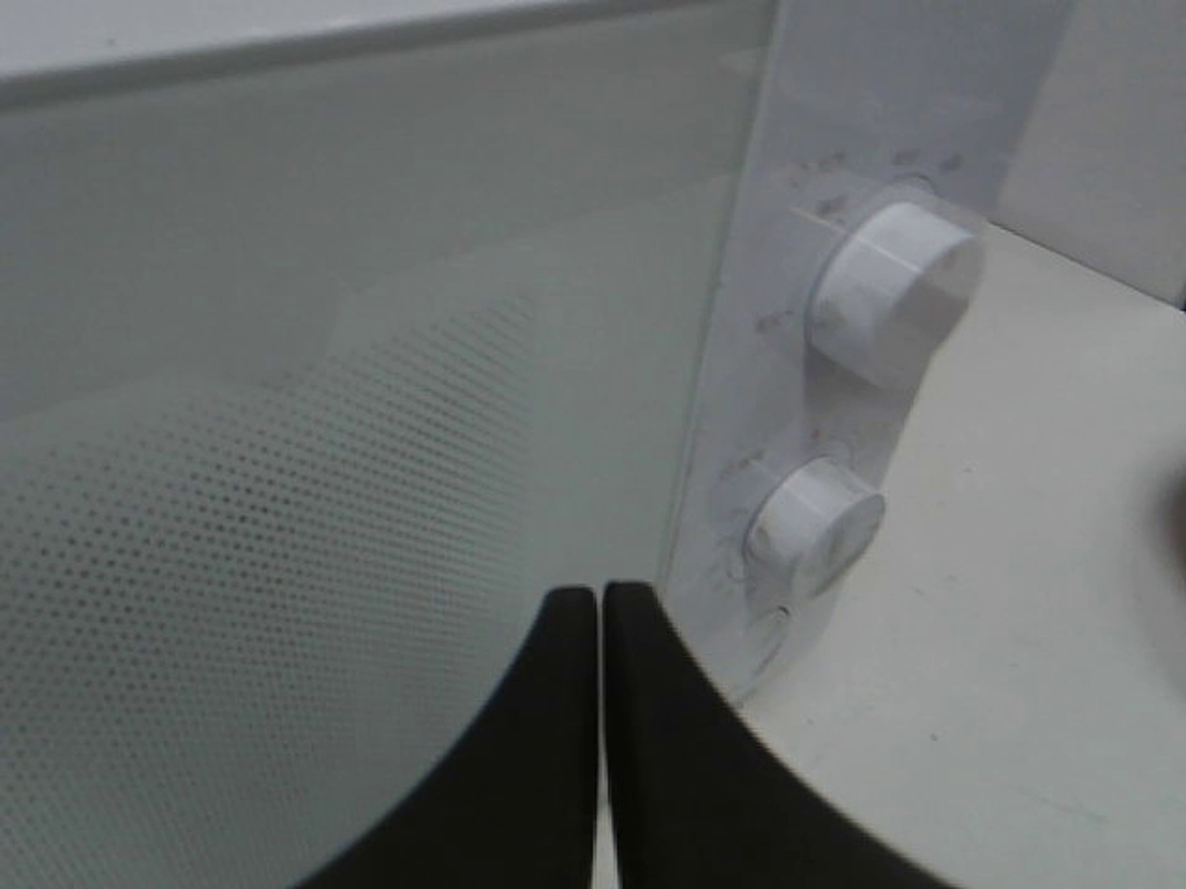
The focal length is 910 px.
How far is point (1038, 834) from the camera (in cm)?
30.4
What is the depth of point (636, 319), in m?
0.16
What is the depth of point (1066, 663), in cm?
35.8
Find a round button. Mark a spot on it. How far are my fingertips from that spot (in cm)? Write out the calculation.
Where the fingertips would meet: at (588, 644), depth ≈ 12.1 cm
Round button: at (895, 287), depth ≈ 19.1 cm
Forward = object depth - fingertip depth = 19.1 - 12.1 = 7.0 cm
Right of the fingertips ≈ 6.4 cm
Down from the fingertips ≈ -5.6 cm
Distance = sqrt(forward^2 + right^2 + down^2) = sqrt(7.0^2 + 6.4^2 + (-5.6)^2) = 11.0 cm
